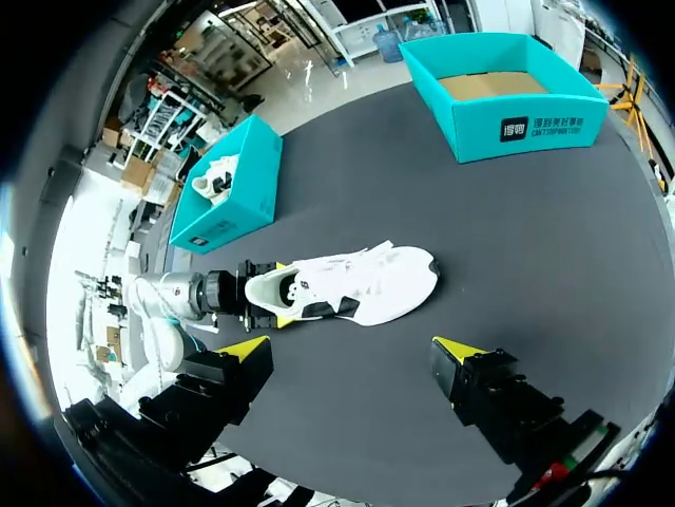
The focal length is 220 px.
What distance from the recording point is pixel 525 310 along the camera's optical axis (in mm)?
247

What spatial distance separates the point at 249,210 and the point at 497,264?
1.581ft

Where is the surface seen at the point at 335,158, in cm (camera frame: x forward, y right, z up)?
(46.8, -3.7, 23.1)

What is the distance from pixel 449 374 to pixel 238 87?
18.851ft

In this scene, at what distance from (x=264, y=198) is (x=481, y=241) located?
1.513 ft

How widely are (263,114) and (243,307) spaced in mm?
3078

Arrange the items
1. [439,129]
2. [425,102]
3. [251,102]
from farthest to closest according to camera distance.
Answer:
[251,102] → [425,102] → [439,129]

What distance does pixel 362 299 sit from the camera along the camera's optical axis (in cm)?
29.7

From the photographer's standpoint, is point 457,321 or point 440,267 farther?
point 440,267

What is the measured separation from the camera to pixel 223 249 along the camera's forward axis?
0.581 meters

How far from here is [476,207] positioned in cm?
31.5

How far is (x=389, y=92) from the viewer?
46.1cm

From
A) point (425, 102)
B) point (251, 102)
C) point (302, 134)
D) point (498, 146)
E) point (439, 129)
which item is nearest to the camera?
point (498, 146)

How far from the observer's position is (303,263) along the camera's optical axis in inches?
12.62

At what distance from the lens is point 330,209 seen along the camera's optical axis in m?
0.437

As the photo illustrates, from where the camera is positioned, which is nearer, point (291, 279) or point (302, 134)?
point (291, 279)

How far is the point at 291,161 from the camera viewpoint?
53.9 centimetres

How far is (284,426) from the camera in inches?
14.28

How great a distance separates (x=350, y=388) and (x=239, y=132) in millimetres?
700

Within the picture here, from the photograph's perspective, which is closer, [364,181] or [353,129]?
[364,181]

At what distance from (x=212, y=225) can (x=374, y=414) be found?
53.8cm

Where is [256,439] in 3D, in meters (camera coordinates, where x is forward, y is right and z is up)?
(0.383, -0.242, -0.455)

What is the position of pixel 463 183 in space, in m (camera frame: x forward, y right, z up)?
(0.332, 0.192, 0.132)
